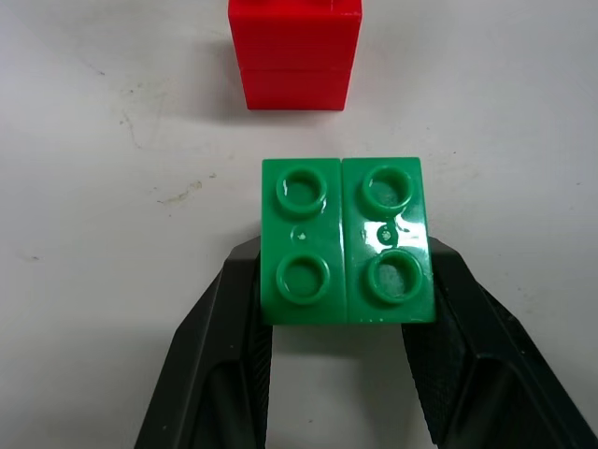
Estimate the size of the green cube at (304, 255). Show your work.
Actual size ~ 3.4 cm
Endpoints: (304, 159), (304, 324)
Size in pixels = 324 - 159 = 165 px
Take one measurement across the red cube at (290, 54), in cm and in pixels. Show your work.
Actual size ~ 3.0 cm
Endpoints: (236, 54), (353, 54)
Size in pixels = 353 - 236 = 117 px
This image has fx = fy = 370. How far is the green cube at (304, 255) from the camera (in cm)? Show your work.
Depth = focal length * actual size / size in pixels = 370 * 3.4 / 165 = 7.6 cm
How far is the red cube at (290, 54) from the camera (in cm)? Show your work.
Depth = focal length * actual size / size in pixels = 370 * 3.0 / 117 = 9.5 cm
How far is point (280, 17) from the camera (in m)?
0.084
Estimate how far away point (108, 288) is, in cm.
10.3
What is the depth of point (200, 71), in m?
0.124
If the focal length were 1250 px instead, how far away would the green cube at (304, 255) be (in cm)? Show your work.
Depth = focal length * actual size / size in pixels = 1250 * 3.4 / 165 = 25.8 cm
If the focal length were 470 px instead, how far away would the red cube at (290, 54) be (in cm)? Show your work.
Depth = focal length * actual size / size in pixels = 470 * 3.0 / 117 = 12.1 cm
